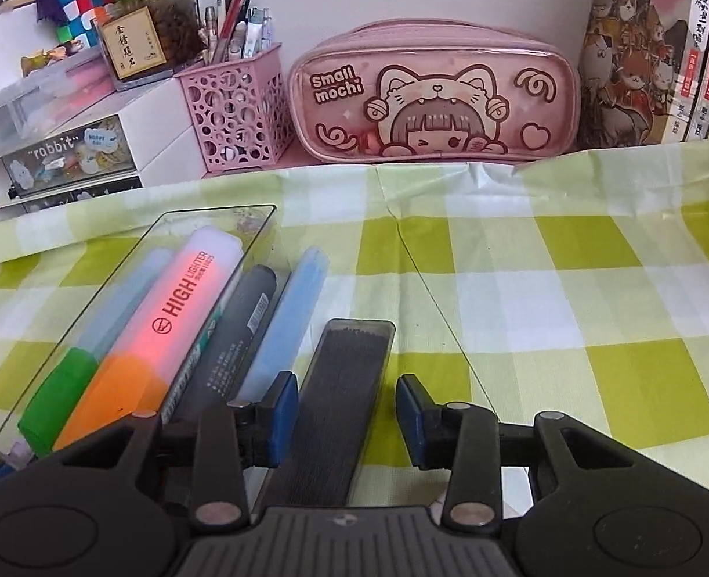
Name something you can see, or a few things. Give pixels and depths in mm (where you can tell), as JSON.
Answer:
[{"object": "light blue pen", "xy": [295, 312], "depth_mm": 200}, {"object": "pink pencil case", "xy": [434, 97], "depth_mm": 289}, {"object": "flat dark case", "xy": [342, 405], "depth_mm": 144}, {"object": "green checked cloth", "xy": [603, 289], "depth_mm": 200}, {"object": "box", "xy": [220, 216]}, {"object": "dark marker", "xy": [237, 335], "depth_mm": 185}]

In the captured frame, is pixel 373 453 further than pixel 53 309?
No

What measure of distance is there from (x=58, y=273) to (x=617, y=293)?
0.38 meters

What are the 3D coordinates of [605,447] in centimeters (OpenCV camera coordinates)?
(4.9, 3.1, 7.0)

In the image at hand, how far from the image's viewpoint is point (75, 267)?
11.25 inches

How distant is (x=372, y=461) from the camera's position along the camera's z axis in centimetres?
14.0

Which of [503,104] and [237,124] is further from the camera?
[237,124]

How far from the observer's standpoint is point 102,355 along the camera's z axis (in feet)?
0.45

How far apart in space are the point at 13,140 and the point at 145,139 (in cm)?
12.1

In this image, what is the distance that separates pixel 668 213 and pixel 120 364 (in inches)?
12.49

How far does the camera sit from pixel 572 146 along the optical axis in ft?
1.08

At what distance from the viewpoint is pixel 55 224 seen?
0.27 meters

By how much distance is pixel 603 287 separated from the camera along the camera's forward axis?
0.660 ft

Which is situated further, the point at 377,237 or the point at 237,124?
the point at 237,124

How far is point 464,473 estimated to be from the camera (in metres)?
0.07

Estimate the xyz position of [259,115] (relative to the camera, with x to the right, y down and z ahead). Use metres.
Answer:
(-0.079, -0.144, 0.335)

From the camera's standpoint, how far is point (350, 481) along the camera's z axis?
0.403 ft

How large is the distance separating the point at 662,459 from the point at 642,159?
0.611ft
